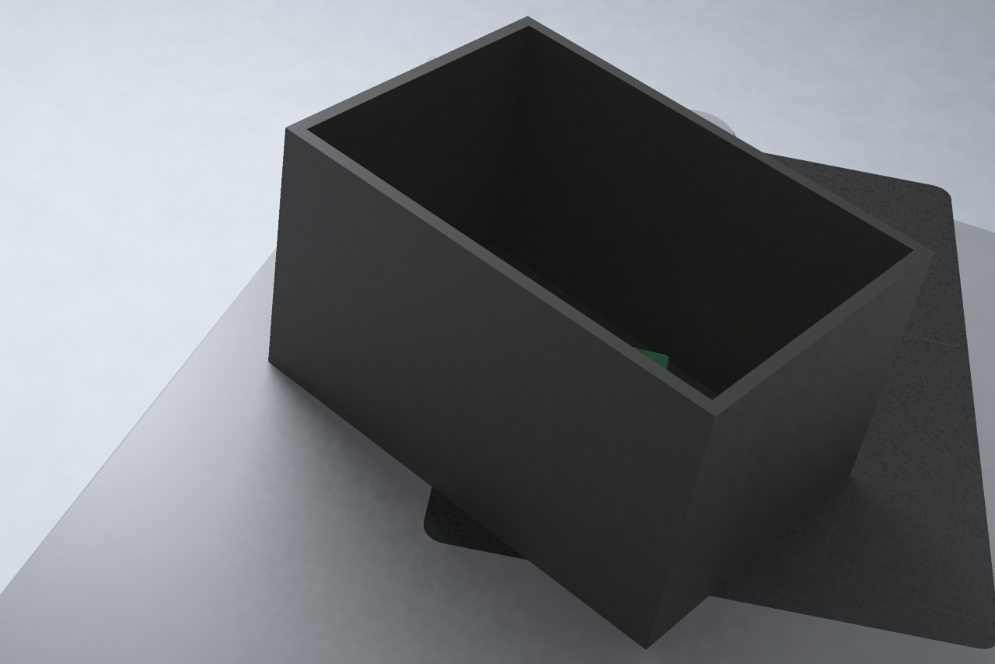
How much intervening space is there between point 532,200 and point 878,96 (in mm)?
1703

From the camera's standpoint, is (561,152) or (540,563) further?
(561,152)

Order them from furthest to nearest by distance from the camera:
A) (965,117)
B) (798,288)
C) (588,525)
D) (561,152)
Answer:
(965,117) > (561,152) > (798,288) > (588,525)

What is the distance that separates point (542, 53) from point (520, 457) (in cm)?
35.3

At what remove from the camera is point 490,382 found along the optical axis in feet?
3.955

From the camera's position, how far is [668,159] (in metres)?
1.352

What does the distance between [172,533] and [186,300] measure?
117.5 centimetres

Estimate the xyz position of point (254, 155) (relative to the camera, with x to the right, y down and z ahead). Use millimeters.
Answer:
(-363, -263, 2650)

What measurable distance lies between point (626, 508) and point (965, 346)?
19.13 inches

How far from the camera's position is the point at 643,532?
116.3 cm

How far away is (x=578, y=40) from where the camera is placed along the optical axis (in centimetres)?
303.6

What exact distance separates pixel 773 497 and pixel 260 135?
1.597 m

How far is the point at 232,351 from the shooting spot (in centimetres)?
138.5

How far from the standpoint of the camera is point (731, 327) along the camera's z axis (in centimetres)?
138.2

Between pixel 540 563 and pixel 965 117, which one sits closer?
pixel 540 563

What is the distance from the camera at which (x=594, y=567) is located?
1213mm

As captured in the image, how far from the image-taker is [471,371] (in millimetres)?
1214

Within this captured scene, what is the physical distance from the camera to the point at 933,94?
3063mm

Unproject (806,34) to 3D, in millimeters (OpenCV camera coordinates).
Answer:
(550, -529, 3160)

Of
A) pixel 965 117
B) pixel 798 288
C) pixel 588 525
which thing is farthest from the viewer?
pixel 965 117

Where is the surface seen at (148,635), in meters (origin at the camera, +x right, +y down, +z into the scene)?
(-0.229, 0.199, 1.164)

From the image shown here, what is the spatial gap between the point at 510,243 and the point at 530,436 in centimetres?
34.7

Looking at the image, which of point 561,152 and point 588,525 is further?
point 561,152
